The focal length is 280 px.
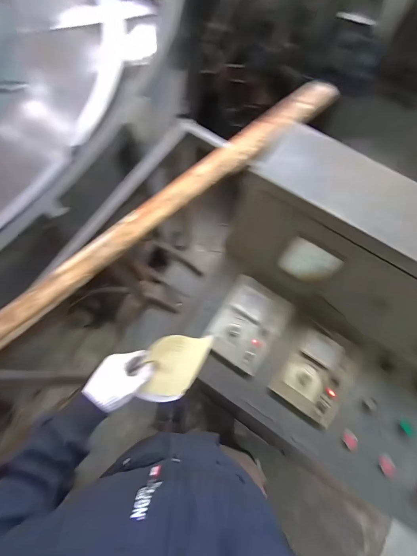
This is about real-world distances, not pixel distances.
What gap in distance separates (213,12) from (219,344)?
1731 mm

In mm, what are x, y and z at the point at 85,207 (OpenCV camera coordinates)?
(-454, -259, 1028)

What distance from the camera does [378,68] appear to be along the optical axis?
170.8 centimetres

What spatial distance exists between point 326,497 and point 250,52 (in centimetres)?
220.7

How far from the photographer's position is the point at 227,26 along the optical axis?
1494 millimetres

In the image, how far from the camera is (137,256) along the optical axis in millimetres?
2177

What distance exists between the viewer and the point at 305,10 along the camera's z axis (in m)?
1.615

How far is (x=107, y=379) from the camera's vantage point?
448 millimetres

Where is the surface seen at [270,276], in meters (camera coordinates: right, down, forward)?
(0.163, -0.002, 0.733)

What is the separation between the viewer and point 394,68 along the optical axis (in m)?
1.664

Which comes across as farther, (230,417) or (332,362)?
(230,417)

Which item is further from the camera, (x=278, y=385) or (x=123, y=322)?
(x=123, y=322)

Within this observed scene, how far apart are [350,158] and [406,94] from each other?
61.07 inches

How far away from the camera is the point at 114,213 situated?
753 mm

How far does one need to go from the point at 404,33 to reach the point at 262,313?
1.906m

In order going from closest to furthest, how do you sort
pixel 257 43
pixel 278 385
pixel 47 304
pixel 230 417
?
pixel 47 304 → pixel 278 385 → pixel 230 417 → pixel 257 43

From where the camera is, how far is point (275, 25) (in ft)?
4.793

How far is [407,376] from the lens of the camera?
2.264 ft

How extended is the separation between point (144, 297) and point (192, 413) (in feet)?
2.010

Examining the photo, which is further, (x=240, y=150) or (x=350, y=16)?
(x=350, y=16)

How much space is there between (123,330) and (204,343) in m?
1.335

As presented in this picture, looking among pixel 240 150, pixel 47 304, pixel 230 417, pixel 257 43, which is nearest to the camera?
pixel 47 304

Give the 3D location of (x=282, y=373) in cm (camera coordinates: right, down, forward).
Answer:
(18.3, 23.6, 68.4)
